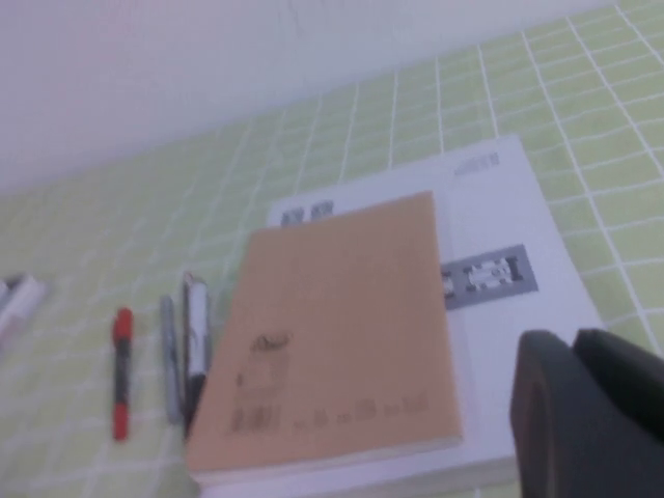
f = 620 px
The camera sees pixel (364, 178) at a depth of 52.6cm.
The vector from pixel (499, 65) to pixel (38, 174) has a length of 66.4cm.
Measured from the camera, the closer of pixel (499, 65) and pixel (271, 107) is pixel (499, 65).
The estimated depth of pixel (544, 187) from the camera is 45.4cm.
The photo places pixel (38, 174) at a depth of 92.8cm.
